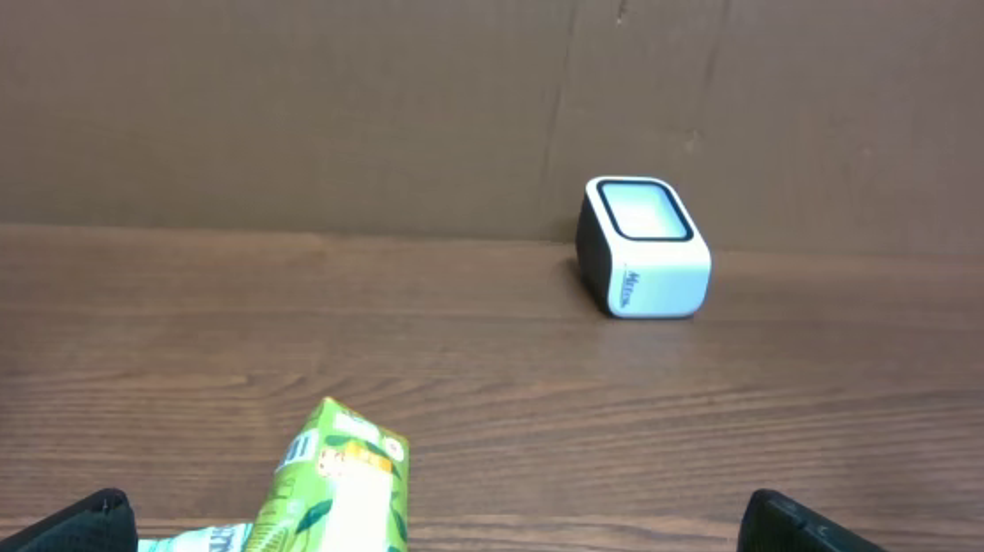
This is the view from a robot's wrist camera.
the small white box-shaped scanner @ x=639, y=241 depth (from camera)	0.483 meters
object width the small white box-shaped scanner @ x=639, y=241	0.109 meters
